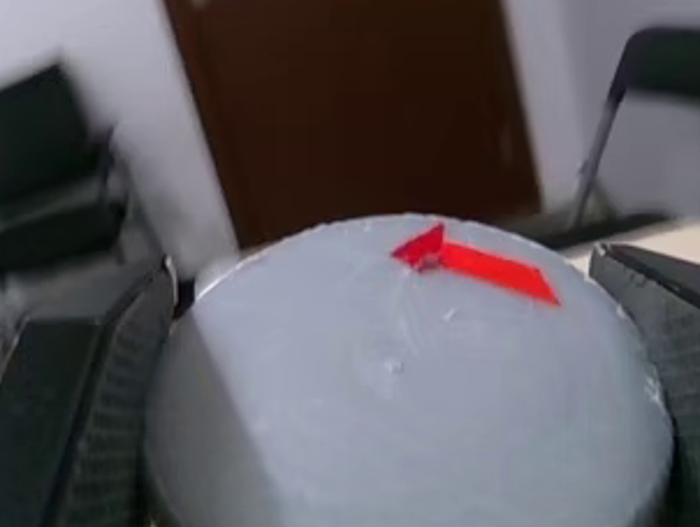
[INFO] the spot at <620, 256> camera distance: 100 mm
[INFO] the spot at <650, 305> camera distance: 92 mm
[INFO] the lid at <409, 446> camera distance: 77 mm
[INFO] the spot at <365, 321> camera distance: 88 mm
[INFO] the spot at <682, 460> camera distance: 83 mm
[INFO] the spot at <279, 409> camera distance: 81 mm
